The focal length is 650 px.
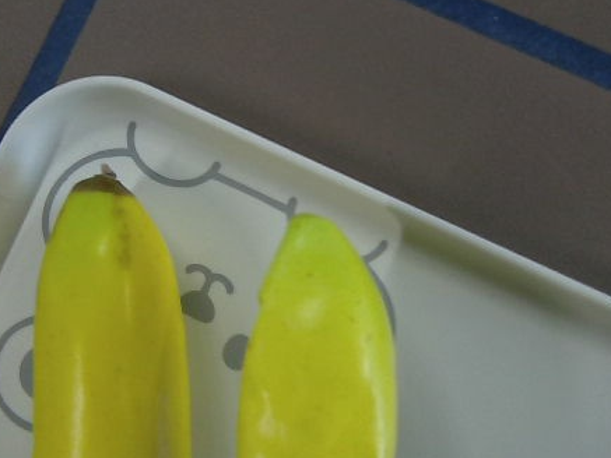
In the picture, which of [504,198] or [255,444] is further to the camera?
[504,198]

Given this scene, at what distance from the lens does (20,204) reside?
0.644ft

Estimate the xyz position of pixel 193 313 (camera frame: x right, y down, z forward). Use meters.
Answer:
(-0.033, 0.025, 0.194)

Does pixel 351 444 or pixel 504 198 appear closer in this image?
pixel 351 444

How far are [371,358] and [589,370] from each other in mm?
81

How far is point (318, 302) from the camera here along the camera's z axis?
0.139 m

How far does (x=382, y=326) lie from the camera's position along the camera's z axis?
14.1 centimetres

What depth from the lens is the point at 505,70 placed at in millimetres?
191

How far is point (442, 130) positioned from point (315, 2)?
0.180ft

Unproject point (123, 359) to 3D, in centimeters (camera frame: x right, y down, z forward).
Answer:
(-4.4, 3.2, 15.7)

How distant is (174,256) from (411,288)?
71 mm

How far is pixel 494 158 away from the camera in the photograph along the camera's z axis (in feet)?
0.625

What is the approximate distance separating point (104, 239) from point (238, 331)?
5.2 centimetres

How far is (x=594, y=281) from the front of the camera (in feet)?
0.615

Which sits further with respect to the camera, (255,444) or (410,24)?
(410,24)

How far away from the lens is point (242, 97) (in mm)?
196

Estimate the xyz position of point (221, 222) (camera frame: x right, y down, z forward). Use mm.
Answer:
(-25, -2, 194)

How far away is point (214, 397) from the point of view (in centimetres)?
19.2

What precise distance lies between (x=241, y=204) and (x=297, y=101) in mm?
36

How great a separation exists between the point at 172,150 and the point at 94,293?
0.056 meters

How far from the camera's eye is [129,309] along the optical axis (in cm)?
16.0
